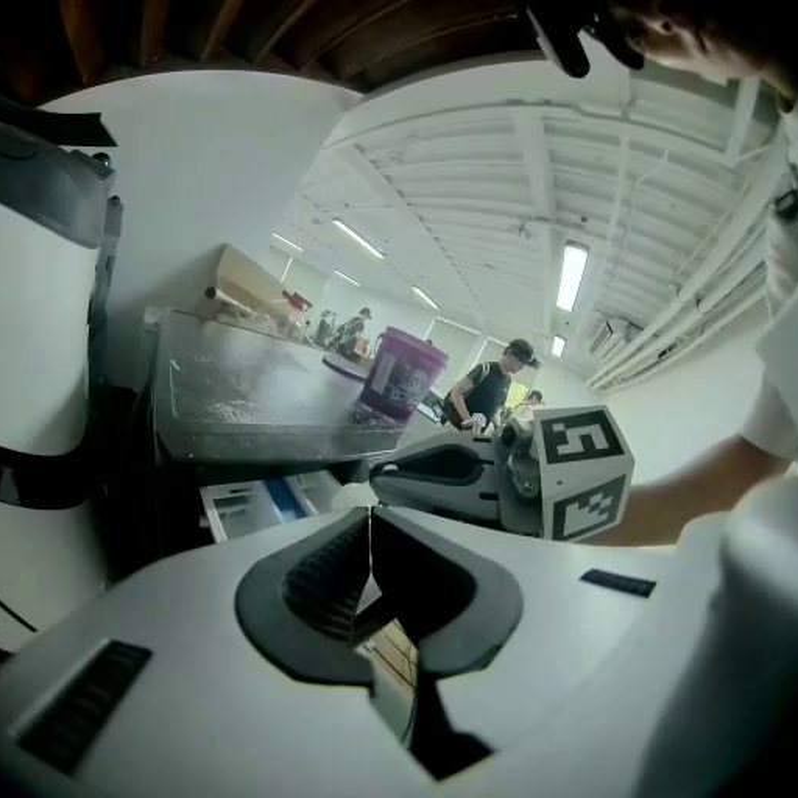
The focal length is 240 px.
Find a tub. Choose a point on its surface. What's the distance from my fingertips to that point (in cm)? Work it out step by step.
Where the fingertips would meet: at (384, 502), depth ≈ 11.0 cm
Tub: at (401, 374), depth ≈ 47.5 cm
Forward = object depth − fingertip depth = 47.5 − 11.0 = 36.5 cm
Right of the fingertips ≈ 5.9 cm
Down from the fingertips ≈ -9.3 cm
Distance = √(forward² + right² + down²) = √(36.5² + 5.9² + (-9.3)²) = 38.1 cm
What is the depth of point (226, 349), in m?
0.387
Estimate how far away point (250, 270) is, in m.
1.250
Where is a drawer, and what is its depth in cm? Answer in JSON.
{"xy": [259, 505], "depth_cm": 21.0}
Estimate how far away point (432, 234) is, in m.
2.907
